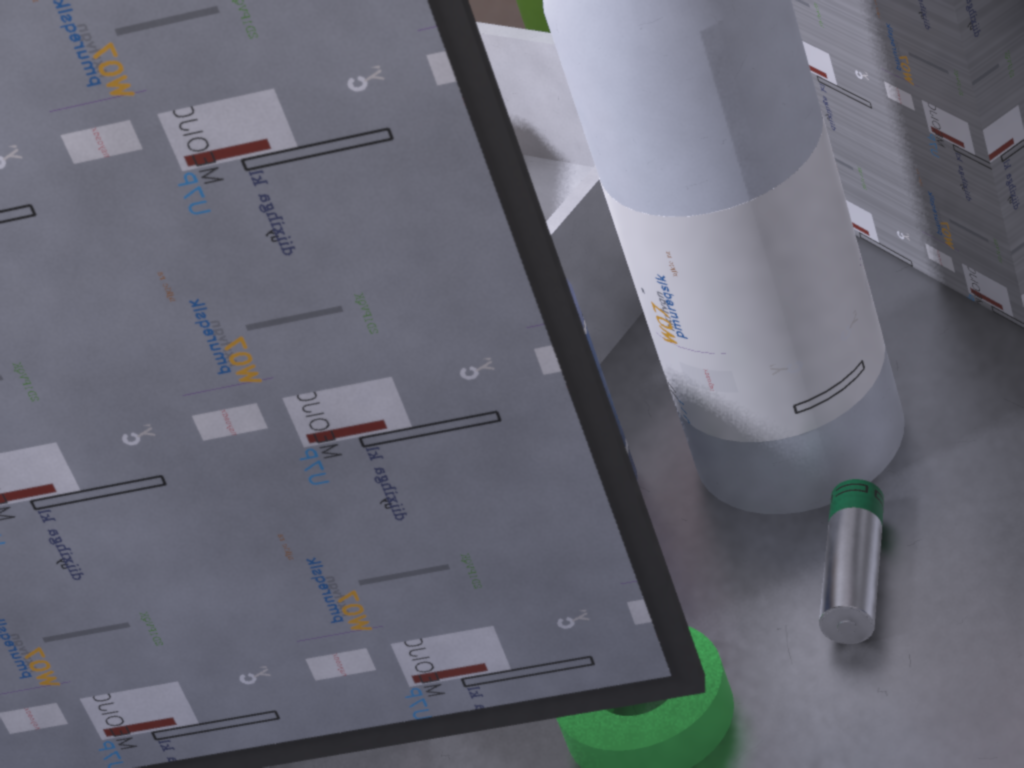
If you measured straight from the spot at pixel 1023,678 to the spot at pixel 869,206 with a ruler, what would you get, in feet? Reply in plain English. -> roughly 0.9 feet
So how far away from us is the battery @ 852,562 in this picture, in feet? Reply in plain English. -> 3.8 feet from the camera.
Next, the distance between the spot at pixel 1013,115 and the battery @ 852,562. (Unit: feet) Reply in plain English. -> Approximately 0.6 feet.
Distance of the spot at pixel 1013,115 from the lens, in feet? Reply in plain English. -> The camera is 4.0 feet from the spot at pixel 1013,115.
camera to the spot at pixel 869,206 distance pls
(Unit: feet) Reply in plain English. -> It's 4.3 feet away.
